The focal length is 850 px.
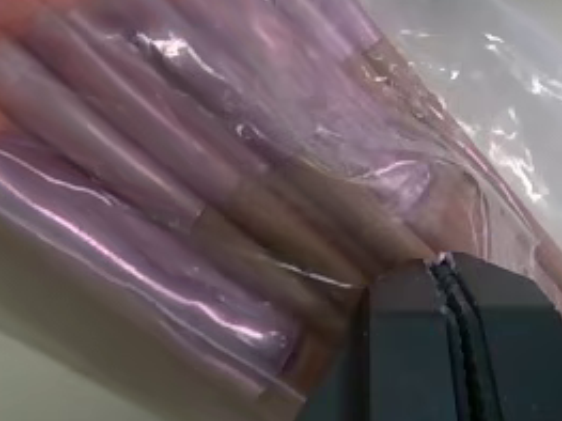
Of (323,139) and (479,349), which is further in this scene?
(323,139)

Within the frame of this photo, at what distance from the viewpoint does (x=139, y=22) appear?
96 millimetres

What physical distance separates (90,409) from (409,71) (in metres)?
0.059

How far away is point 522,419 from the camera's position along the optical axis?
6.3 cm

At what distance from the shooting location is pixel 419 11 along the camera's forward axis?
0.125 m

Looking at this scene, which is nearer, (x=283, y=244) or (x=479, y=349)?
(x=479, y=349)

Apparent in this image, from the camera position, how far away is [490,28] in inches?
5.09

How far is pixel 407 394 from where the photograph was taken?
66 millimetres

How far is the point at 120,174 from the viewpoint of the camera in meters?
0.092

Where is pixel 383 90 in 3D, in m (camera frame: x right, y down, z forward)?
(0.014, -0.016, 0.109)

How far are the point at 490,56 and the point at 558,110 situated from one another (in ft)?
0.047

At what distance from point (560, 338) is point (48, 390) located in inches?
2.28

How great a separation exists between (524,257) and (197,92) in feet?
0.165

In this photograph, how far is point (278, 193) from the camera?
9.6cm

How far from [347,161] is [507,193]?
1.12 inches

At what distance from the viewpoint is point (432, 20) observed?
0.125 metres

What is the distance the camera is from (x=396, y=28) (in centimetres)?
12.1

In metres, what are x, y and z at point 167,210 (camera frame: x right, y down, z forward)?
(-0.012, 0.000, 0.093)

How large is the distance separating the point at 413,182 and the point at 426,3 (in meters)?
0.035

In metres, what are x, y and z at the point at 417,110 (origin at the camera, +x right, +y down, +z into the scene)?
(0.018, -0.014, 0.111)
